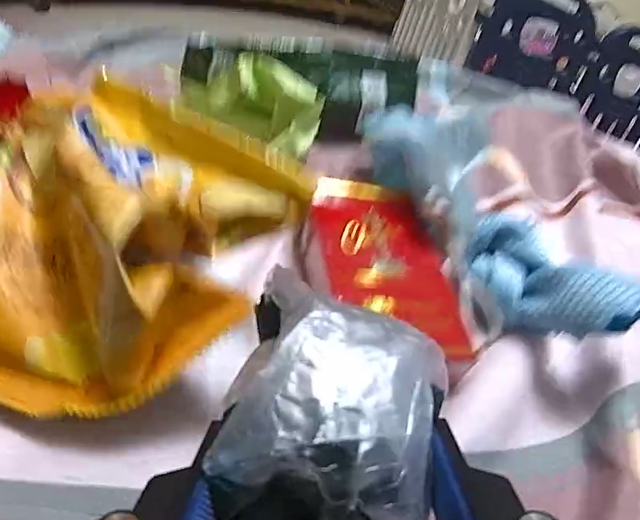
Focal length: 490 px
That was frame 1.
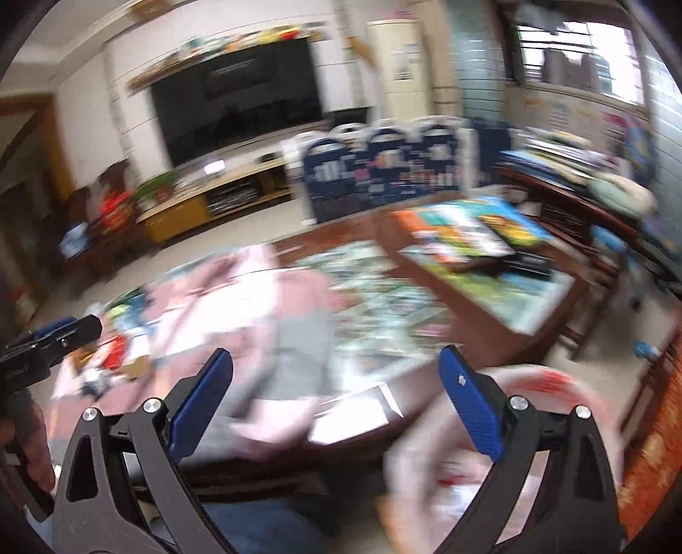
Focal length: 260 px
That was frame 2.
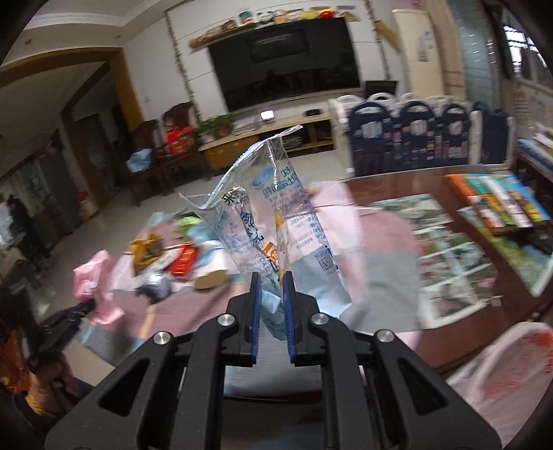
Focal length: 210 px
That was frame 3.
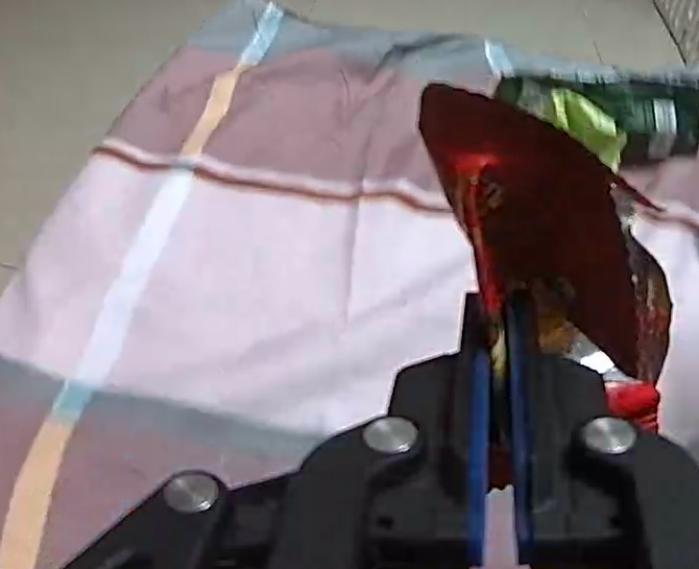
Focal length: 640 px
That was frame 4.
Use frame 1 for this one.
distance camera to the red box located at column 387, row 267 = 19 cm
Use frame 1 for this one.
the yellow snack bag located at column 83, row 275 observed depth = 13 cm
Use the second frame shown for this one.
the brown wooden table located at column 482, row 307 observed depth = 37 cm
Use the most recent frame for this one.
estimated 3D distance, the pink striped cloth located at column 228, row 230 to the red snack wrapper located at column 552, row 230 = 25 cm
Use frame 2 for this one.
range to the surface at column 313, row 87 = 211 cm
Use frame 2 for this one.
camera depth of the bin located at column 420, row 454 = 21 cm
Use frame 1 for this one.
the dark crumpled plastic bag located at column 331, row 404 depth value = 10 cm
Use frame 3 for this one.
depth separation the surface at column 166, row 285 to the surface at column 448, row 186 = 6 cm
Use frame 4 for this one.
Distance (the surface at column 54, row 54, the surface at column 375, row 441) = 166 cm
